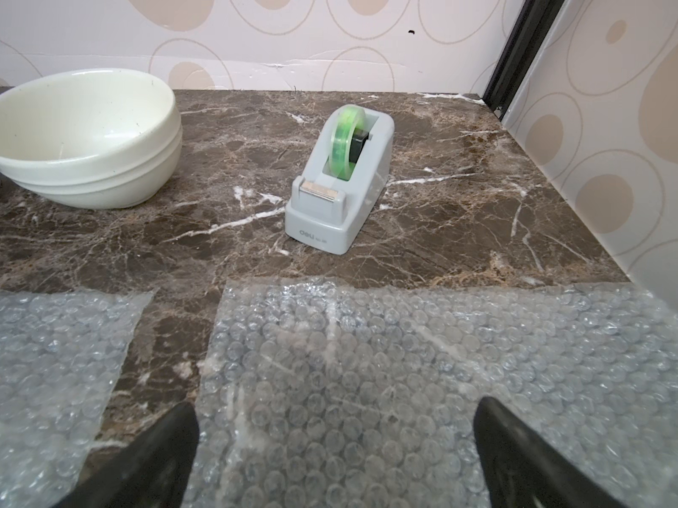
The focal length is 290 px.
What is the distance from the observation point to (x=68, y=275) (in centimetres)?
18.5

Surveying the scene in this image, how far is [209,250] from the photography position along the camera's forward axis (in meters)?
0.204

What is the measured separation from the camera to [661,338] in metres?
0.180

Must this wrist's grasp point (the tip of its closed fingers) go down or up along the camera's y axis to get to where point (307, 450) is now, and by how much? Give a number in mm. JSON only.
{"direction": "down", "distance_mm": 39}

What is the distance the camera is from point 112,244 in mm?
201

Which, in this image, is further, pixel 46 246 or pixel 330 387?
pixel 46 246

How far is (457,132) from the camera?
0.325 m

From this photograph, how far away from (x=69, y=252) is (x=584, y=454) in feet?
1.083

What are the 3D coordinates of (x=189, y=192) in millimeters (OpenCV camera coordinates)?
(-126, -49, 238)

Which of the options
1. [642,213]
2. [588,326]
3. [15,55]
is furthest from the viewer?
[15,55]

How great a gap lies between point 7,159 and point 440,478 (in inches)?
11.08

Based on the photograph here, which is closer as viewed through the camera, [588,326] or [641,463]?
[641,463]

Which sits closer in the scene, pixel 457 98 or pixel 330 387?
pixel 330 387

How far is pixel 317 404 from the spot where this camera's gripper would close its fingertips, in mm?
60

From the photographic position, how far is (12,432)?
0.443 ft

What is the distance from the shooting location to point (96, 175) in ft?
0.576

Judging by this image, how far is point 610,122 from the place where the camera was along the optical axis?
291mm

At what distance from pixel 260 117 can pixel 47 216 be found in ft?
0.669

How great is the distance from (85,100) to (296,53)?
0.784 feet

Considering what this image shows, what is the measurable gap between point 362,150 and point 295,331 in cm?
13.0

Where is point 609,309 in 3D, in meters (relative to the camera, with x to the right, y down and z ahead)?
(0.178, 0.034, 0.189)

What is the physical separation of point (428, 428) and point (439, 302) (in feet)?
0.231

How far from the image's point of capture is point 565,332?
18.2 cm

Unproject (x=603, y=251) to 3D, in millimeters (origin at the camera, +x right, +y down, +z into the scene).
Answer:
(216, -2, 235)

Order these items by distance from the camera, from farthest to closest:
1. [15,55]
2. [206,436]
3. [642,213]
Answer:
[15,55] > [642,213] > [206,436]

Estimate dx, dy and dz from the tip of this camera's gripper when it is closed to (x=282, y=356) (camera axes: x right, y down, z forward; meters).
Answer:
(-0.032, 0.004, 0.066)

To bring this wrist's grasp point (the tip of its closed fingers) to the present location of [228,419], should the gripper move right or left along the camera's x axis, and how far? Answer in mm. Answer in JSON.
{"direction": "left", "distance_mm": 55}
